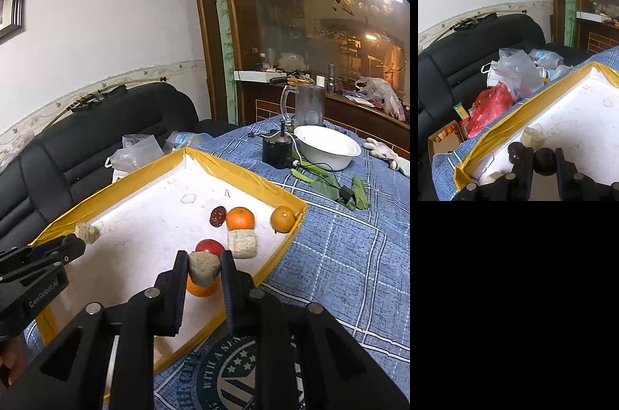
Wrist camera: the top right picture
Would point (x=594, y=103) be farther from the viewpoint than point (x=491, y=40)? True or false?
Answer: false
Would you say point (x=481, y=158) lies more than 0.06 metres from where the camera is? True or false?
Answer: true
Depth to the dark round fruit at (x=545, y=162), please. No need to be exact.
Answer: approximately 0.10 metres
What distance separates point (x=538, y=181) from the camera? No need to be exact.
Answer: approximately 0.13 metres
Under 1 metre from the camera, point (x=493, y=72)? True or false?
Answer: true
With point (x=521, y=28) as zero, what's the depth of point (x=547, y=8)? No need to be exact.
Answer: approximately 0.28 metres
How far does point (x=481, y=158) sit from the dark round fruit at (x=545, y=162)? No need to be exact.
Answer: approximately 0.07 metres
